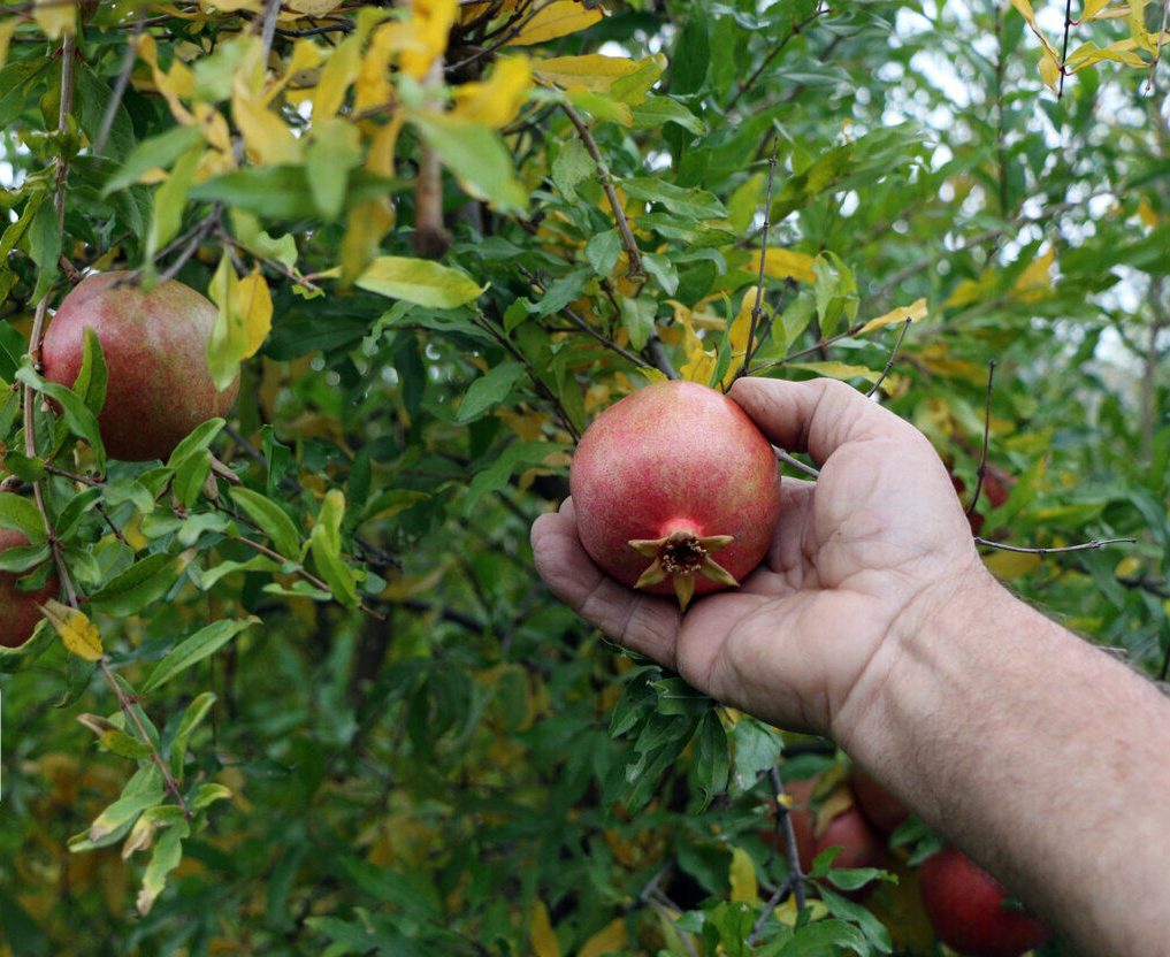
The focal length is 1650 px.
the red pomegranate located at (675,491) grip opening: 8 centimetres
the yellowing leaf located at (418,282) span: 5 centimetres
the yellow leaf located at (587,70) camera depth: 66 centimetres
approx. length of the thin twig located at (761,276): 10 centimetres
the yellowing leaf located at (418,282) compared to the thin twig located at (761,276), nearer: The yellowing leaf
